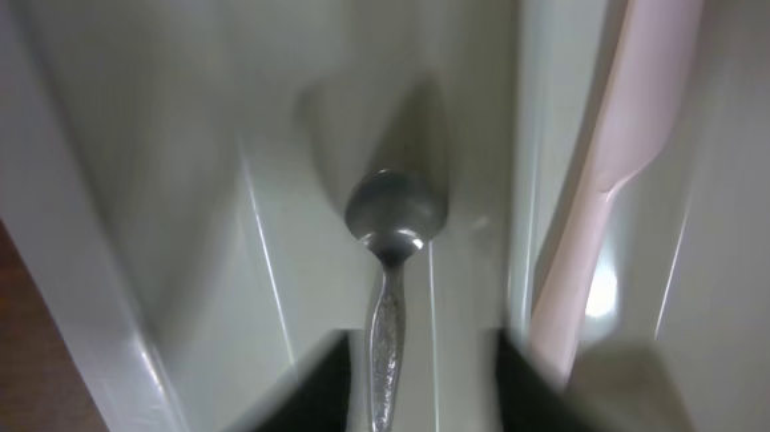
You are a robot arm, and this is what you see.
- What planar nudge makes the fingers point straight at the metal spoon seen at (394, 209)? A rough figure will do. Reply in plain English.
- The offset is 8 mm left and 16 mm up.
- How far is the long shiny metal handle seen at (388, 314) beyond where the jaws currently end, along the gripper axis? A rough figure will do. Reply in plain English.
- About 44 mm, forward only.
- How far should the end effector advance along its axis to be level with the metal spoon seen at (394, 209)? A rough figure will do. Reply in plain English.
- 37 mm in the pointing direction.
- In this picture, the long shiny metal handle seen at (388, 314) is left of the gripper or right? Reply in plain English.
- That's left.
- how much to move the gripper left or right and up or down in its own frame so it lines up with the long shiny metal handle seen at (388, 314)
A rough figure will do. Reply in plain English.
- The in-plane displacement from the gripper axis to the long shiny metal handle seen at (388, 314) amounts to 12 mm left and 28 mm down.
